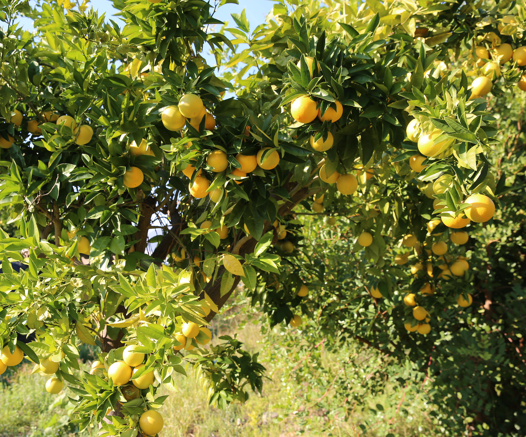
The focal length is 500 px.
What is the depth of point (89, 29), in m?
1.412
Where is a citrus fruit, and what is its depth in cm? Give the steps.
Pixel: (429, 143)
Edges: (418, 147), (452, 139)
Size in the image = √((452 − 418)² + (147 − 139)²) = 35 px
Real size ≈ 7.8 cm
Depth = focal length × real size ÷ size in the image = 500 × 7.8 ÷ 35 = 111.4 cm
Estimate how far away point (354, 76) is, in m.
1.244
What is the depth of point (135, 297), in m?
1.141
